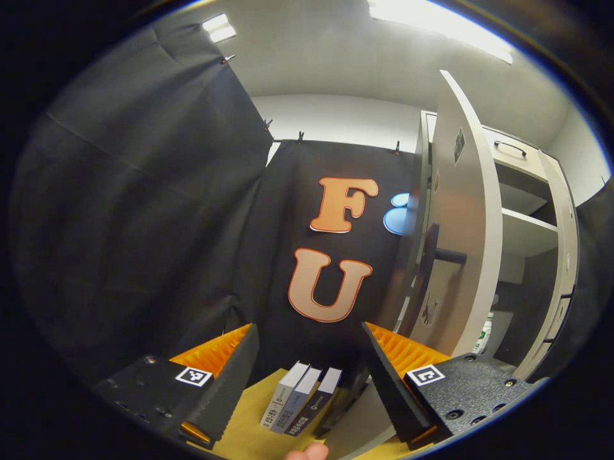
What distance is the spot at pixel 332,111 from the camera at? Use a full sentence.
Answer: The z-distance from the camera to the spot at pixel 332,111 is 1309 millimetres.
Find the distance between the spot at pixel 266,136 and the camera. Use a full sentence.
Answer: The picture puts the spot at pixel 266,136 at a depth of 955 millimetres.
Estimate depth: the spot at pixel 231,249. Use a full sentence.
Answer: From the viewpoint of this photo, the spot at pixel 231,249 is 754 millimetres away.
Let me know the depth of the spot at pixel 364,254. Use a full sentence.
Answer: In camera coordinates, the spot at pixel 364,254 has a depth of 785 millimetres.
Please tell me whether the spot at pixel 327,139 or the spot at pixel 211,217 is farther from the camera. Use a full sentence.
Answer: Checking the spot at pixel 327,139 against the spot at pixel 211,217, the farther from the camera turns out to be the spot at pixel 327,139.
